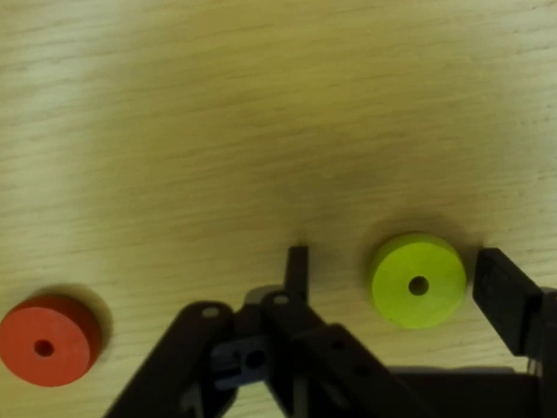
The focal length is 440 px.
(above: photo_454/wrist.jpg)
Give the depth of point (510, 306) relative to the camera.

131 mm

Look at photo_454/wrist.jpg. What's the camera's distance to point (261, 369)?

118 mm

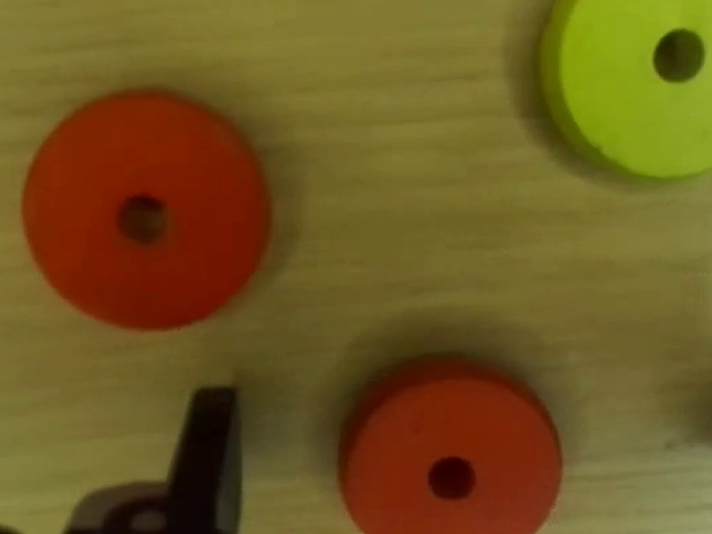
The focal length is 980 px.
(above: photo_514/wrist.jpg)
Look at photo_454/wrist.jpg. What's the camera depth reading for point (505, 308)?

133 mm

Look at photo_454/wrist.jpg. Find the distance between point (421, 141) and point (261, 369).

94 mm

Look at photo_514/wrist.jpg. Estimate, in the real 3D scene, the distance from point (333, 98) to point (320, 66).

5 mm

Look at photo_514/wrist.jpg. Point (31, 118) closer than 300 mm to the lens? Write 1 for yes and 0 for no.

1

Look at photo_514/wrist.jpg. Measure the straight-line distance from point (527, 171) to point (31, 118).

78 mm

